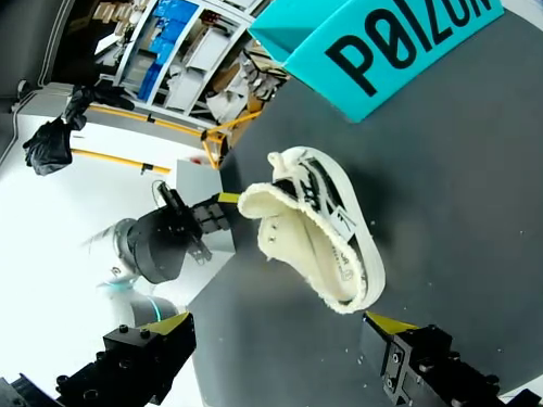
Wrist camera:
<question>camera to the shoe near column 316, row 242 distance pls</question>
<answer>approx. 26.2 cm</answer>
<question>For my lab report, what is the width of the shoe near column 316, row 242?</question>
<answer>approx. 12.6 cm</answer>
